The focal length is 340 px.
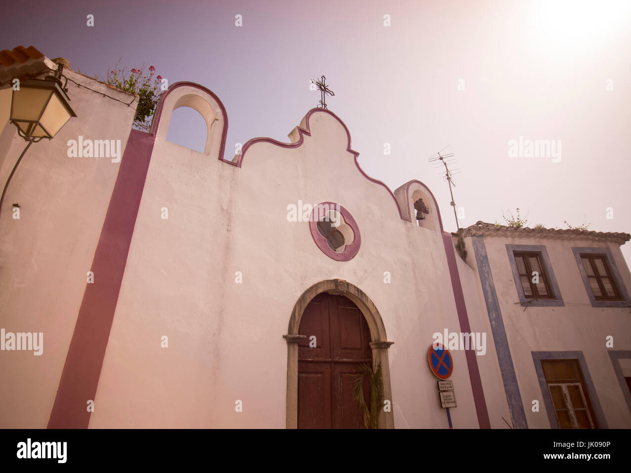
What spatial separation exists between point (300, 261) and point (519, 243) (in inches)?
259

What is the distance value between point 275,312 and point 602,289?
9.12 m

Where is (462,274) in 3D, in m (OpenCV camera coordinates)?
(3.65, 0.95, 8.40)

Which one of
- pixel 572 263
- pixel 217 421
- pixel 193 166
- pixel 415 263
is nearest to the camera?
pixel 217 421

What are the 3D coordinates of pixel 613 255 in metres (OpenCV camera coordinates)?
(8.43, 0.53, 9.55)

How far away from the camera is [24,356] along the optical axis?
350cm

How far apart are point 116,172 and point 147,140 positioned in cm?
76

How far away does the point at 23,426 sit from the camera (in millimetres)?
3309

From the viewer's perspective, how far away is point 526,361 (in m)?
7.80

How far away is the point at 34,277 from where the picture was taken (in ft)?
12.3

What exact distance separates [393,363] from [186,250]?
419cm

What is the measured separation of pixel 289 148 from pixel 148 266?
11.9 ft

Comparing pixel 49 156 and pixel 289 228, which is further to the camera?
pixel 289 228

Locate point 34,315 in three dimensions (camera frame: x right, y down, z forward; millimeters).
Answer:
(-3069, 864, 3652)

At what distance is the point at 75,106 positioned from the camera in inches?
184

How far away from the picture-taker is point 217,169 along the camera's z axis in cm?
574

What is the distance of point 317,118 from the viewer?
7.80m

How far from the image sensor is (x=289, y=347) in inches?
209

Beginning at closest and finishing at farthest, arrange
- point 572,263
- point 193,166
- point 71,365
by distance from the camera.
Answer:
point 71,365, point 193,166, point 572,263

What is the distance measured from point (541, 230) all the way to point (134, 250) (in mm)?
9755

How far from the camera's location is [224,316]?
16.1ft

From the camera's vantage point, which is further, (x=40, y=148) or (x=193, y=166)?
(x=193, y=166)

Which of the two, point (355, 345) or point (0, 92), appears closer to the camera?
point (0, 92)
